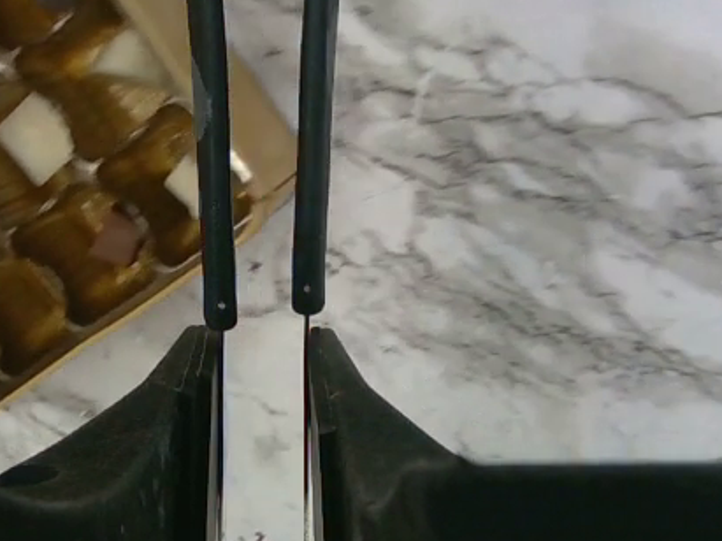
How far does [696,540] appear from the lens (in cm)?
3.3

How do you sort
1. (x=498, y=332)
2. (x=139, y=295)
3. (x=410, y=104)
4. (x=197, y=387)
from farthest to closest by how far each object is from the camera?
(x=498, y=332) > (x=410, y=104) > (x=139, y=295) > (x=197, y=387)

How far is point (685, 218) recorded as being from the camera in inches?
9.80

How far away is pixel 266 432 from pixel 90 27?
0.182 meters

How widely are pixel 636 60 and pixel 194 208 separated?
0.156 m

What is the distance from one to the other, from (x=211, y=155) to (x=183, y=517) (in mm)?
60

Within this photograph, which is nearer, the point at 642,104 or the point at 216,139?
the point at 216,139

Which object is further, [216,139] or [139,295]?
[139,295]

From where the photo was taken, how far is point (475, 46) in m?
0.240

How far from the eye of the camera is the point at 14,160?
0.246 m

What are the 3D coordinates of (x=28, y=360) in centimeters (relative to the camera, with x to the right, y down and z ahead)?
(-12.9, 3.5, 25.8)

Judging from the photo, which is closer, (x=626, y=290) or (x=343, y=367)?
(x=343, y=367)

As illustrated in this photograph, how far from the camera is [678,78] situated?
23.4 centimetres

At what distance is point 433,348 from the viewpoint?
27.9 centimetres

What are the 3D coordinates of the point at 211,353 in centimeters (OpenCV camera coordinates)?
(-2.7, 1.5, 12.2)

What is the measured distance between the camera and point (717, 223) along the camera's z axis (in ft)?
0.813

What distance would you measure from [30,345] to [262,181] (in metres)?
0.128

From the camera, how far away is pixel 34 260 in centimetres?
23.8

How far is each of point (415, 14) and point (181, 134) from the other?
0.091 metres

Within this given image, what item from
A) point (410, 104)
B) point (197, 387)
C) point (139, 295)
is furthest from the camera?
point (410, 104)

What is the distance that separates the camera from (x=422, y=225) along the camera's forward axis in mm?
264

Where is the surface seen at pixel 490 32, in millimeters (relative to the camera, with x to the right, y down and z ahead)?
(44, -81, 238)
